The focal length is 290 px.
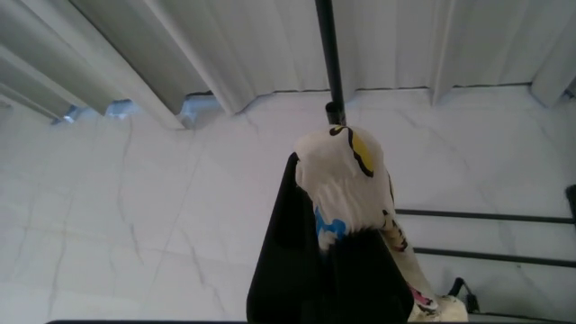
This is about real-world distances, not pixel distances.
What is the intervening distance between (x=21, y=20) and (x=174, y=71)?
64.7 cm

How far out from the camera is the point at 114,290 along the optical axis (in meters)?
1.267

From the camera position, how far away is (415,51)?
3.908 ft

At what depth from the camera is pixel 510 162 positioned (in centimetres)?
111.5

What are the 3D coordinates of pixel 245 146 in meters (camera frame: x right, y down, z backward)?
(-0.204, -0.087, -1.466)

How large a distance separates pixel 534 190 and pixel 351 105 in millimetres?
782

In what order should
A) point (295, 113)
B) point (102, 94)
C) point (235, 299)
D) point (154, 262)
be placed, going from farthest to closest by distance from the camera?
point (102, 94), point (295, 113), point (154, 262), point (235, 299)

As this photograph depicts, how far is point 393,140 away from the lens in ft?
4.213

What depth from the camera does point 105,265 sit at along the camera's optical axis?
133.8 cm

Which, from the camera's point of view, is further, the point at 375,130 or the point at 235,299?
the point at 375,130

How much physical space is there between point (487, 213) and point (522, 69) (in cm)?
62.4

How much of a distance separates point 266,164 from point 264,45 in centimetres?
53.5

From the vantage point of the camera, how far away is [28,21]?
1.282 meters

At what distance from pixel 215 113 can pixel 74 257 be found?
0.988 metres

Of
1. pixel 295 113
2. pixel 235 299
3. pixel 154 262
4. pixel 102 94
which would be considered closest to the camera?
pixel 235 299

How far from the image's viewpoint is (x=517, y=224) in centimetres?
101.0

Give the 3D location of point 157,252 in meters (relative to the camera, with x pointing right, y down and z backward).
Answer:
(-0.579, 0.398, -1.310)

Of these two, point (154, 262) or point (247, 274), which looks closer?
point (247, 274)

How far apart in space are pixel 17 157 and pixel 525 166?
8.997ft

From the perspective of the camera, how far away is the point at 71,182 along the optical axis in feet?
5.402

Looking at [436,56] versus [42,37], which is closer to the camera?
[436,56]

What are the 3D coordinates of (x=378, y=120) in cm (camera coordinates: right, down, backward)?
(42.5, -20.1, -134.9)

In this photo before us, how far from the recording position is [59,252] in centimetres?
143.6
